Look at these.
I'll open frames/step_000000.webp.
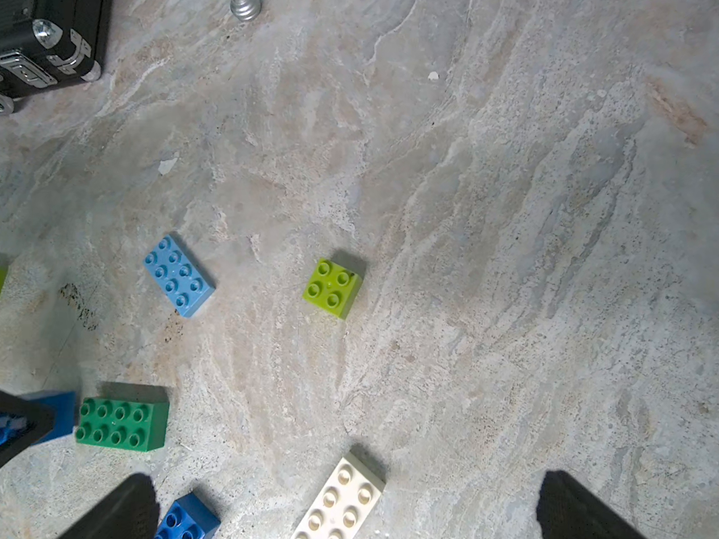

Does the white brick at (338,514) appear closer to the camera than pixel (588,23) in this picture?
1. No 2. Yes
2. Yes
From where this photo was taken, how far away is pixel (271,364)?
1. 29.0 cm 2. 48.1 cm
1. 29.0 cm
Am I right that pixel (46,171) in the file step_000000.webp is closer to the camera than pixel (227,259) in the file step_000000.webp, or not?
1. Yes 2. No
2. No
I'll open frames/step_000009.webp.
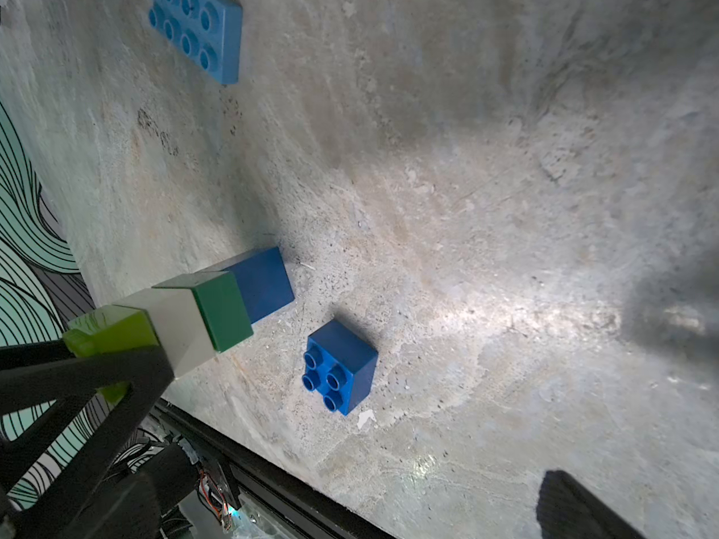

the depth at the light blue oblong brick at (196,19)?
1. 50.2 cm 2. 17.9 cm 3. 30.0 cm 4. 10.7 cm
2. 17.9 cm
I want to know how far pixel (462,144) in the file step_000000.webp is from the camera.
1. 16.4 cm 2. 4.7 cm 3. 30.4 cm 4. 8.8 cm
3. 30.4 cm
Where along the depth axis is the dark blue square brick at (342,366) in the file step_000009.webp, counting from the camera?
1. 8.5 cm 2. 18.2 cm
2. 18.2 cm
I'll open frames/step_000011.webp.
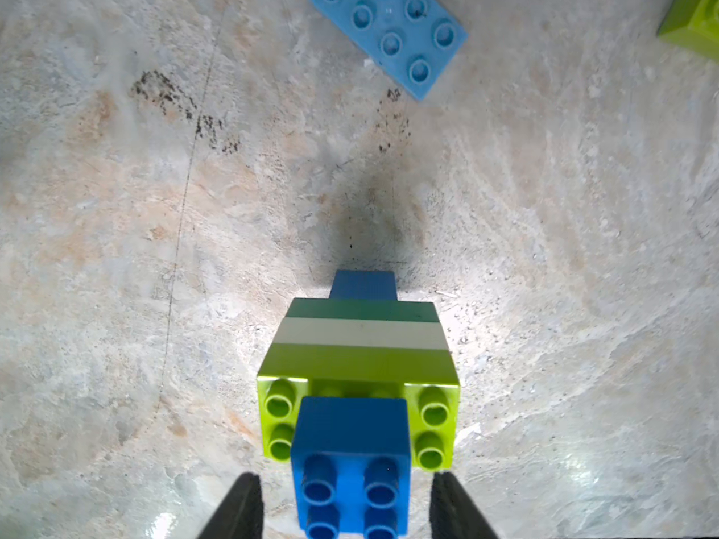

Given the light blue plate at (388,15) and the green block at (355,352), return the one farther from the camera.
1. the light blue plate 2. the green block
1. the light blue plate
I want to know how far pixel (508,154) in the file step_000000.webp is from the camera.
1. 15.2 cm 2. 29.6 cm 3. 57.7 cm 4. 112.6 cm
2. 29.6 cm
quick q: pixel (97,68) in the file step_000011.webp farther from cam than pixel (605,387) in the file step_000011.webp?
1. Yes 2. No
2. No
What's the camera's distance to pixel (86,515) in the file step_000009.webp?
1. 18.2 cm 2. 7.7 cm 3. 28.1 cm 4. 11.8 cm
2. 7.7 cm
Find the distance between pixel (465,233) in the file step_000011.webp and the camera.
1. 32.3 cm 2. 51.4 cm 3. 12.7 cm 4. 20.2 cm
4. 20.2 cm
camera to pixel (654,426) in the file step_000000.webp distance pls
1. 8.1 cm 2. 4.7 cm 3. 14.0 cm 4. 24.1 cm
4. 24.1 cm
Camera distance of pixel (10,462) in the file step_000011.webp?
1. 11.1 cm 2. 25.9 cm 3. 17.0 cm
2. 25.9 cm
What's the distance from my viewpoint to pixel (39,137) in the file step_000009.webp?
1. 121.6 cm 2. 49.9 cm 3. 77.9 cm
2. 49.9 cm
